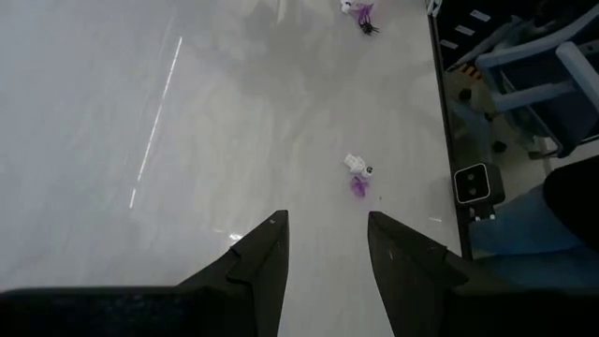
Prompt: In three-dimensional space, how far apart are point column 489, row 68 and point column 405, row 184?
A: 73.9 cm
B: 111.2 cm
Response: B

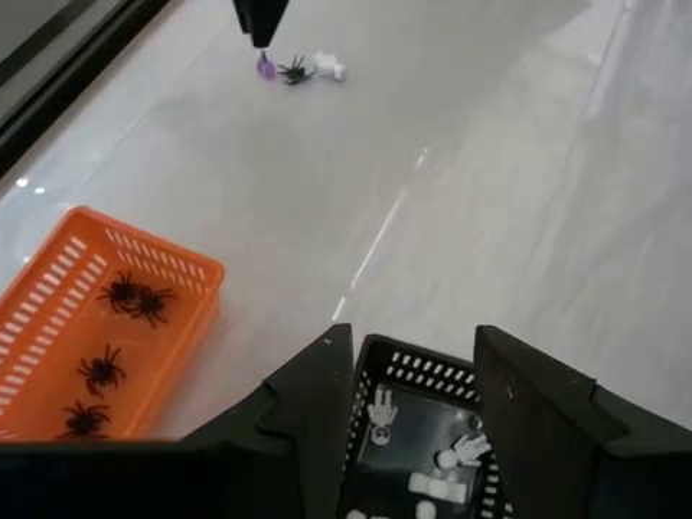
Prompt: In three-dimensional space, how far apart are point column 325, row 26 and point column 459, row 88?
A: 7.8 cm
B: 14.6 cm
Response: B

